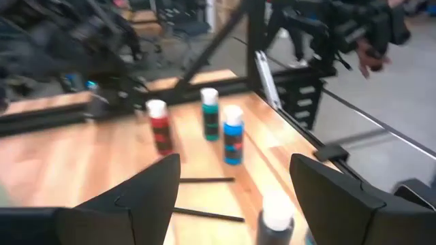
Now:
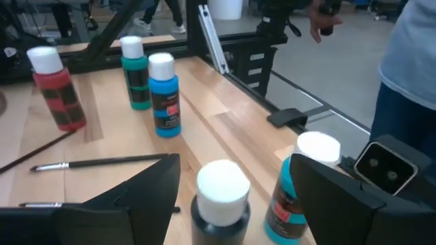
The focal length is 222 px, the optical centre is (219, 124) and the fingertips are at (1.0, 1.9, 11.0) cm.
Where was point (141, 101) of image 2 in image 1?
[212, 134]
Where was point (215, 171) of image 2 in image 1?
[272, 195]
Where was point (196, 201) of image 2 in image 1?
[262, 214]
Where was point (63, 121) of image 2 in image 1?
[161, 148]
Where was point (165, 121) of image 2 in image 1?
[232, 153]
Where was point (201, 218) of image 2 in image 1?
[264, 224]
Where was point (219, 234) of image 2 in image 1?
[274, 235]
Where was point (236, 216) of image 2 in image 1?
[285, 226]
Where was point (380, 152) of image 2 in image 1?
[408, 194]
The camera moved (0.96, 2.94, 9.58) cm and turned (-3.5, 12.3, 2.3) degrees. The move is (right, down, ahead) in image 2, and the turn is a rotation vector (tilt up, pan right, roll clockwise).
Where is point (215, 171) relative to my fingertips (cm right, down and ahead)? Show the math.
Same point in image 1: (272, 195)
Lens distortion: small, but the shift is too small to rely on once the turn is undone
Depth by eye ≈ 11.5 cm
Right of the camera = (x - centre x) · depth / focal length = (215 - 219) · 11.5 / 222 = -0.2 cm
Down from the camera = (y - centre y) · depth / focal length = (171 - 124) · 11.5 / 222 = 2.4 cm
From the fingertips = (right, down, depth) - fingertips = (-0.2, 2.4, 11.5) - (1.0, 1.9, 11.0) = (-1.2, 0.5, 0.5) cm
If I closed now, would that point be between the fingertips? yes
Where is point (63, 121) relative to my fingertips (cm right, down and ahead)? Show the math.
Same point in image 1: (161, 148)
Lens distortion: small
With the camera's turn undone = (161, 148) rotated by (3.5, -12.3, -2.3) degrees = (108, 139)
Shift in x = 108 - 63 = 45 px
Pixels from centre = 108 - 219 = -111 px
Depth = (focal length · move right - pixels from centre · move ahead) / shift = (222 · 0.96 - (-111) · 9.58) / 45 = (213.12 - (-1063.38)) / 45 = 1276.5 / 45 = 28.4 cm
Right of the camera ≈ -20.3 cm
Down from the camera ≈ -0.4 cm
From the fingertips = (right, down, depth) - fingertips = (-20.3, -0.4, 28.4) - (1.0, 1.9, 11.0) = (-21.3, -2.3, 17.4) cm
If I closed now, would that point be between the fingertips? no
